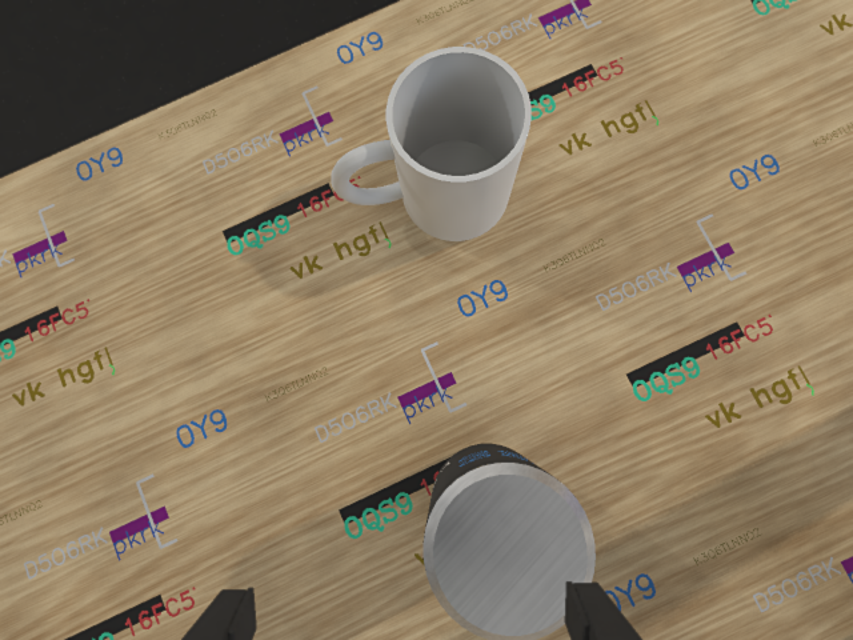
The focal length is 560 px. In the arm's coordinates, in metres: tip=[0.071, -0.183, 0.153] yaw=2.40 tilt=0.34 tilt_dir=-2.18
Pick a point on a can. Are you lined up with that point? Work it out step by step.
Can: at (504, 544)
Where the gripper would land: (432, 491)
Gap right in the picture ~ 0.031 m
Gap up in the picture ~ -0.001 m
Picture right, in the arm's axes = (cos(yaw), sin(yaw)) = (cos(2.40), sin(2.40)) = (-0.737, 0.675)
Picture up, in the arm's axes = (-sin(yaw), cos(yaw)) = (-0.675, -0.737)
Move = gap right * picture right + gap up * picture up = 0.031 * (-0.737, 0.675) + (-0.001) * (-0.675, -0.737) = (-0.022, 0.022) m
New position = tip + move = (0.071, -0.183) + (-0.022, 0.022) = (0.049, -0.161) m
Length of the move = sqrt((-0.022)**2 + 0.022**2) = 0.031 m
Lined up (within 0.02 m)? 0.031 >= 0.02, so no
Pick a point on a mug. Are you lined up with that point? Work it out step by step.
Mug: at (452, 136)
Where the gripper would land: (432, 491)
Gap right in the picture ~ 0.017 m
Gap up in the picture ~ 0.221 m
Picture right, in the arm's axes = (cos(yaw), sin(yaw)) = (cos(2.40), sin(2.40)) = (-0.737, 0.675)
Picture up, in the arm's axes = (-sin(yaw), cos(yaw)) = (-0.675, -0.737)
Move = gap right * picture right + gap up * picture up = 0.017 * (-0.737, 0.675) + 0.221 * (-0.675, -0.737) = (-0.162, -0.151) m
New position = tip + move = (0.071, -0.183) + (-0.162, -0.151) = (-0.091, -0.334) m
Length of the move = sqrt((-0.162)**2 + (-0.151)**2) = 0.221 m
Lined up (within 0.02 m)? 0.221 >= 0.02, so no
